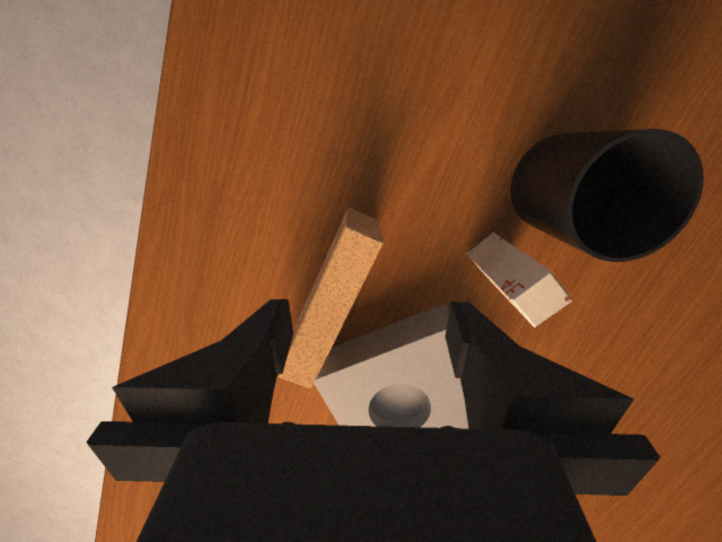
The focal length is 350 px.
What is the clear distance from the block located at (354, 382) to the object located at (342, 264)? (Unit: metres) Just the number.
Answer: 0.008
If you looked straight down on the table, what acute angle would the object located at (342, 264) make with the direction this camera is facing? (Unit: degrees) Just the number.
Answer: 26
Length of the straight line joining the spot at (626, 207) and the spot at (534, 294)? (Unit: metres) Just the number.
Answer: 0.084
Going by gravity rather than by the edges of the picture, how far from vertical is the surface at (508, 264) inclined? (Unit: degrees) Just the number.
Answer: 0
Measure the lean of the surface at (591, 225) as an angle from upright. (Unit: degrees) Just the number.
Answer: 0
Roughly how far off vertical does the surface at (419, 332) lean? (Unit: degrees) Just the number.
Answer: 1
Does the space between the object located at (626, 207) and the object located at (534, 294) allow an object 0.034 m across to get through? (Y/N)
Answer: N
